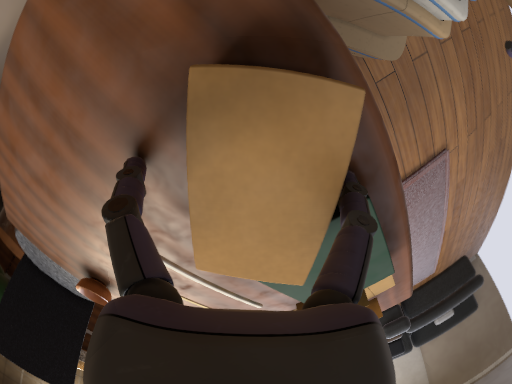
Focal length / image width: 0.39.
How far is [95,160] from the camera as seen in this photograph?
0.418 ft

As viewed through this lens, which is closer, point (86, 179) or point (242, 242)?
point (242, 242)

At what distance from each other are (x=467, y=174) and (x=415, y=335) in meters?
3.781

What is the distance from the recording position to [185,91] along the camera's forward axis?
0.345 feet

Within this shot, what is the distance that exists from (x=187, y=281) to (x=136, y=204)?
7.98 inches

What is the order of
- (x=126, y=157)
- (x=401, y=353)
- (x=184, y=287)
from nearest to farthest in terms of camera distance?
(x=126, y=157)
(x=184, y=287)
(x=401, y=353)

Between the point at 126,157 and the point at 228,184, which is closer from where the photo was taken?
the point at 228,184

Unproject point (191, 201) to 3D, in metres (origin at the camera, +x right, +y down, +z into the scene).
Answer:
(-0.035, 0.005, 0.105)

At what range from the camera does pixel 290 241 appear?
111mm

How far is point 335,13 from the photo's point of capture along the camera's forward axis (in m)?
0.373

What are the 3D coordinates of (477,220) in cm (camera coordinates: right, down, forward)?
(312.1, 40.2, 150.5)

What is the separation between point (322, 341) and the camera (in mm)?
32

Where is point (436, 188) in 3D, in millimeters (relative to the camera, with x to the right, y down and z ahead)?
(1368, -27, 1065)

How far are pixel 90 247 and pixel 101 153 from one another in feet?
0.560

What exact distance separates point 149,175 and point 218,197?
0.076 metres

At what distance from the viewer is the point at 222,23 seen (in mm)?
82

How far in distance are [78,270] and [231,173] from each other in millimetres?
401

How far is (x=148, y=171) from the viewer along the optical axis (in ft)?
0.452

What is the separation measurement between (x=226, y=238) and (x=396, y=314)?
362.5cm

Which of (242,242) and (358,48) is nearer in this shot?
(242,242)

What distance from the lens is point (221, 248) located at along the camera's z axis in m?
0.119

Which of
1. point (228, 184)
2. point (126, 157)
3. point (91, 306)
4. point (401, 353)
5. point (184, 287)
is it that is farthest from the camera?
point (401, 353)

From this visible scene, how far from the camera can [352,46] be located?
0.467 metres
